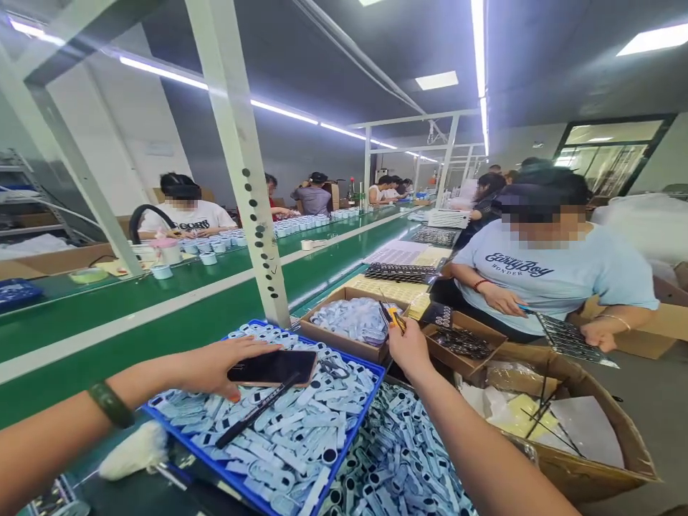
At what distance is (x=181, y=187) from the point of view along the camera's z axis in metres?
1.291

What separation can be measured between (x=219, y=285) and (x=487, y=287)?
34.05 inches

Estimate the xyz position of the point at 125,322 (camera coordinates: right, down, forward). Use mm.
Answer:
(-586, 228, 622)

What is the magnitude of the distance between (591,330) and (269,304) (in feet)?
2.526

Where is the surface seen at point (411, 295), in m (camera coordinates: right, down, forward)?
(0.196, 0.142, 0.648)

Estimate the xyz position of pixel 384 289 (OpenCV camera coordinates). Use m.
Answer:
(0.124, 0.125, 0.681)

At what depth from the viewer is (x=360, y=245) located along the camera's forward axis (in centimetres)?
285.8

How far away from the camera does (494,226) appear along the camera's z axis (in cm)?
75.0

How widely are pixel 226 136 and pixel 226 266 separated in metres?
0.935

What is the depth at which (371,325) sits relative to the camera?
1.566ft

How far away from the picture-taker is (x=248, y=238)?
0.418 metres

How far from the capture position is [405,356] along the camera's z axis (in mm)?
354

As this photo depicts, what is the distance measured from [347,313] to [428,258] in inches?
26.48

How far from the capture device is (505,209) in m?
0.691

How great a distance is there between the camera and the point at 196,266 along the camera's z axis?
1406 millimetres

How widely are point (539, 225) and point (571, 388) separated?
639 mm

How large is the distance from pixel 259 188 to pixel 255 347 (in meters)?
0.341

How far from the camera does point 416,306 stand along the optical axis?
0.598 meters
